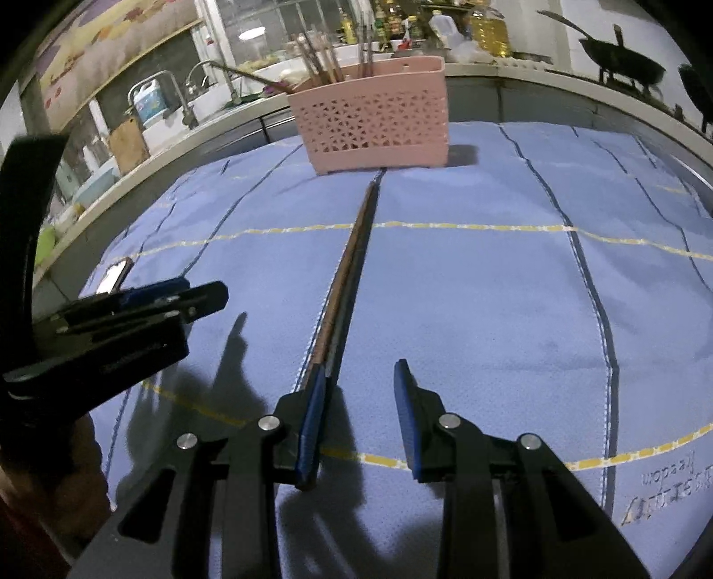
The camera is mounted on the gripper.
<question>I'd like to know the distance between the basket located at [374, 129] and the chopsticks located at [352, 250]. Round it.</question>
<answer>14 centimeters</answer>
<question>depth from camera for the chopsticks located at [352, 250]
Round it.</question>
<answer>18 centimeters</answer>
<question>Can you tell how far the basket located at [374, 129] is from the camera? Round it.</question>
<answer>23 centimeters</answer>
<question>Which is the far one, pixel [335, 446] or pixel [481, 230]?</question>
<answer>pixel [481, 230]</answer>
